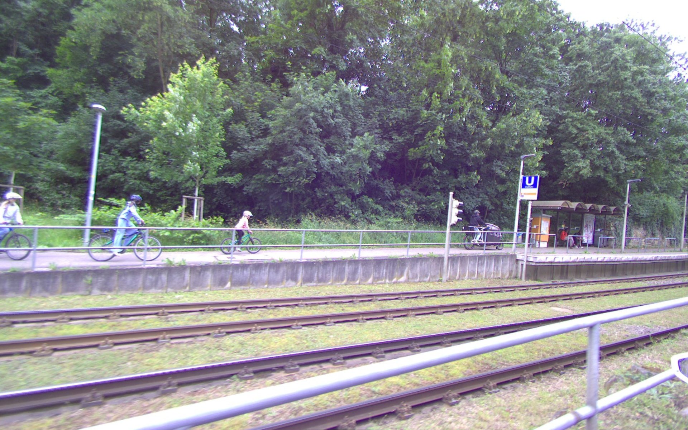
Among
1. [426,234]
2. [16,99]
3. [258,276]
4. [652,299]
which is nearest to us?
[258,276]

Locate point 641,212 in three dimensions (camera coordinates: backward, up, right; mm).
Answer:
(-26591, 360, 22255)

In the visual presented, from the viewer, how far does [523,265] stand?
50.3 ft

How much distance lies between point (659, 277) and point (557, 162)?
10685 millimetres

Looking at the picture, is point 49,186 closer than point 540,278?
No

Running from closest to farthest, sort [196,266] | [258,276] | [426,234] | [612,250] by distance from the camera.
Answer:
[196,266] < [258,276] < [426,234] < [612,250]

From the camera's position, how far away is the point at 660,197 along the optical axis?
94.7ft

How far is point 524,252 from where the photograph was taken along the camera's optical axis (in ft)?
48.4

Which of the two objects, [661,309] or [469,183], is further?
[469,183]

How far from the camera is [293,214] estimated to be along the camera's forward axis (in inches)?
677

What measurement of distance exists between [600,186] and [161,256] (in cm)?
2867

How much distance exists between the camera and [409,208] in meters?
18.3

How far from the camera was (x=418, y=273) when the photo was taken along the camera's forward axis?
12.5 meters

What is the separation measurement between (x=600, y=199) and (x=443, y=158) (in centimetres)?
1486

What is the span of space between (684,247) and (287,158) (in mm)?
30936

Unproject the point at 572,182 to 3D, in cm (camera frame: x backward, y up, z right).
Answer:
(-2469, 235, 1580)

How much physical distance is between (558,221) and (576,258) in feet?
26.2

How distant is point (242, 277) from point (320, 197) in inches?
319

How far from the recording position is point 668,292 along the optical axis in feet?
43.8

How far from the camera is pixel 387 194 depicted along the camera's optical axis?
18.4 metres

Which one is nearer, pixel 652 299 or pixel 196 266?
pixel 196 266

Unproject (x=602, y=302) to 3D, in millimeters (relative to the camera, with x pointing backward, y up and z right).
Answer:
(-10589, -2464, 7686)

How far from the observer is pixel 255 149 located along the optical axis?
49.8 feet
